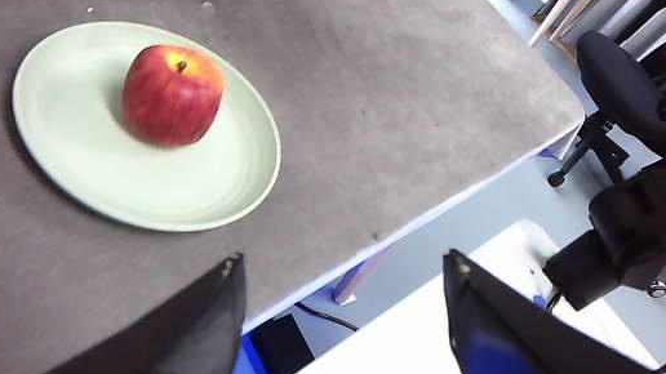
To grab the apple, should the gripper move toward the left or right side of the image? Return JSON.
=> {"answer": "left"}
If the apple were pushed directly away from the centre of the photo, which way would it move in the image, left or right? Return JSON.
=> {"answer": "left"}
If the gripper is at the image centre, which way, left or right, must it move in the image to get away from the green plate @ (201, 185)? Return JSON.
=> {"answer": "right"}
